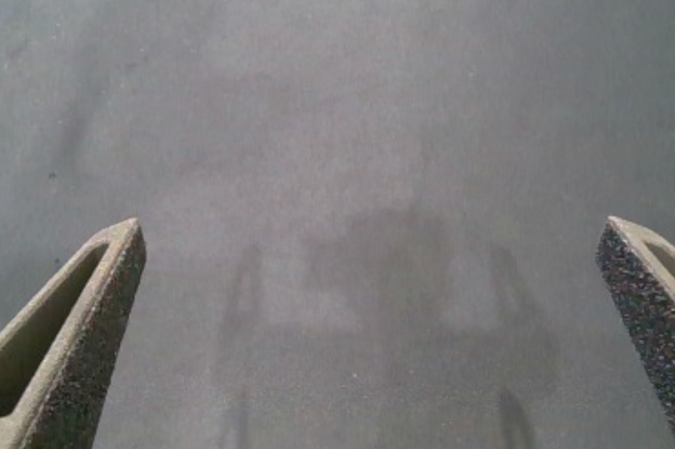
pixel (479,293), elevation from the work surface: 0mm
